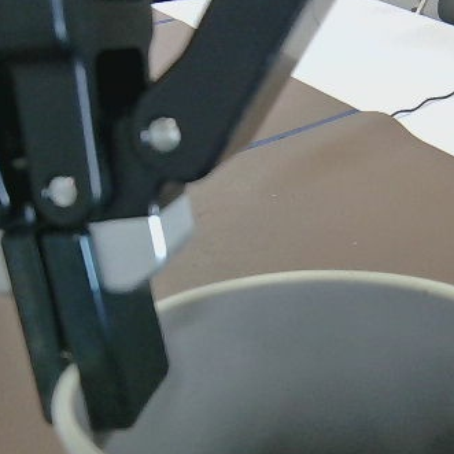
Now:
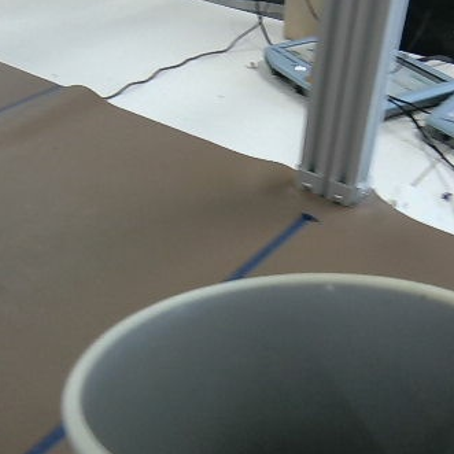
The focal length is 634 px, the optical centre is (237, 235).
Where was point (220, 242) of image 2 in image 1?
out of view
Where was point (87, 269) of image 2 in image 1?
hidden
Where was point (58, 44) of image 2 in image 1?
[319, 60]
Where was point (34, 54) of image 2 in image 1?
[297, 67]
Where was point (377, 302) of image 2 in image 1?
moved
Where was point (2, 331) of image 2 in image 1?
hidden
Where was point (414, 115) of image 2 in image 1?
out of view
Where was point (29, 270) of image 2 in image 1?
hidden
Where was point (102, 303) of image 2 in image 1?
out of view
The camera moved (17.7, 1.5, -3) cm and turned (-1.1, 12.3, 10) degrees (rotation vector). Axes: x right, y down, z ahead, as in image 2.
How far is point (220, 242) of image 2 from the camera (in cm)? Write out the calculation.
In image 1: out of view, so can't triangulate
Depth ≈ 55.1 cm
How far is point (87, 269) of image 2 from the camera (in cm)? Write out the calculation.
In image 1: hidden, so can't triangulate
Depth ≈ 51.7 cm
